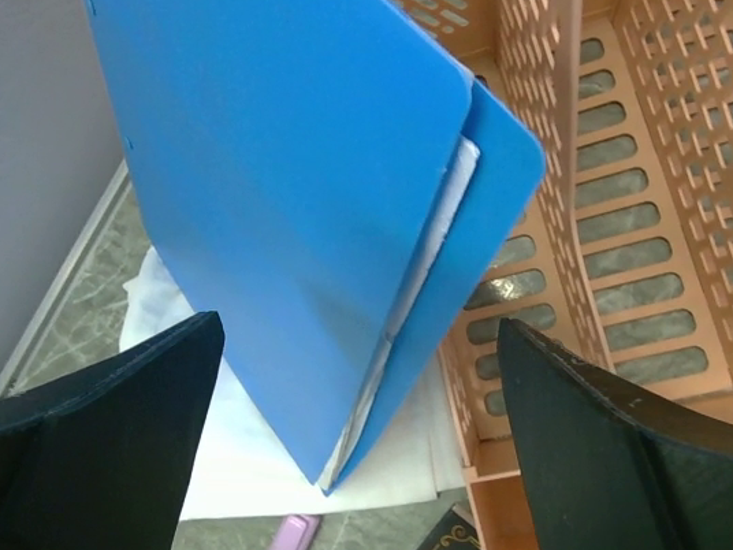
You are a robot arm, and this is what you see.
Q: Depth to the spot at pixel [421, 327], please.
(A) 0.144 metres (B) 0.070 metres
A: A
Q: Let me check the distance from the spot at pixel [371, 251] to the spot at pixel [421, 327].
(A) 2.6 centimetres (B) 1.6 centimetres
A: A
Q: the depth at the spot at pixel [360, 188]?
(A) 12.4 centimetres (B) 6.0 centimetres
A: A
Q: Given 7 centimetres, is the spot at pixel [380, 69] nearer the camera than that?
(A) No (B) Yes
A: A
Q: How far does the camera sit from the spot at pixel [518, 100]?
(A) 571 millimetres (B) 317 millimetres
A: B
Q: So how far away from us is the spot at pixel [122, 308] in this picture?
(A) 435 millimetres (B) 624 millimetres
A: A
